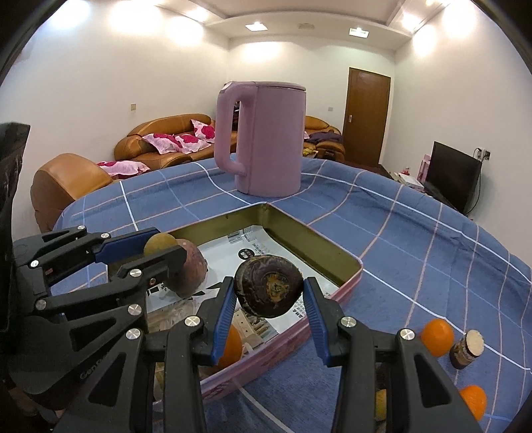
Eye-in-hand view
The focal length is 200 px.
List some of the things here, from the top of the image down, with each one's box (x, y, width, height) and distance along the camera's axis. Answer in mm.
brown wooden door: [342, 68, 49, 99]; 3168 mm
pink electric kettle: [214, 82, 92, 115]; 354 mm
brown leather sofa: [114, 114, 122, 56]; 1800 mm
brown leather sofa: [304, 116, 41, 47]; 2950 mm
pink floral pillow: [192, 120, 23, 23]; 2675 mm
pink floral pillow: [143, 134, 38, 21]; 1921 mm
pink floral pillow: [175, 134, 36, 20]; 2217 mm
pink floral pillow: [97, 161, 53, 18]; 1128 mm
yellow green fruit: [144, 232, 34, 24]; 133 mm
orange fruit: [217, 325, 26, 45]; 120 mm

